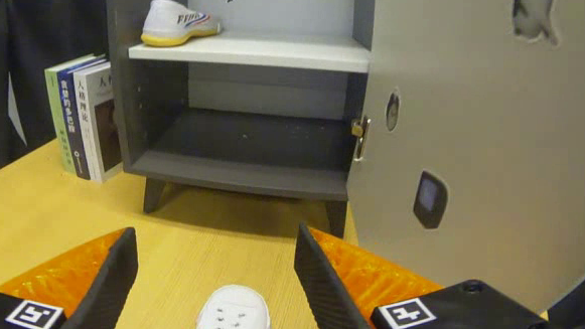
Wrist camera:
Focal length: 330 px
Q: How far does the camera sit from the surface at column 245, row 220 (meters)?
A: 0.512
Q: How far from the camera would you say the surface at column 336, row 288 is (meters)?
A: 0.109
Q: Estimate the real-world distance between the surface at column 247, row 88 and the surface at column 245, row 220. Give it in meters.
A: 0.304
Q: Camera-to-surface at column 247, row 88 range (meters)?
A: 0.635
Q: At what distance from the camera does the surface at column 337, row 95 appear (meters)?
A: 0.639
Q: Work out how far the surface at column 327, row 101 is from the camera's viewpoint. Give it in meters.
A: 0.647
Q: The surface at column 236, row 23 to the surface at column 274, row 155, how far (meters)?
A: 0.327
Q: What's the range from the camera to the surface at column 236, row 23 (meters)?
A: 0.591
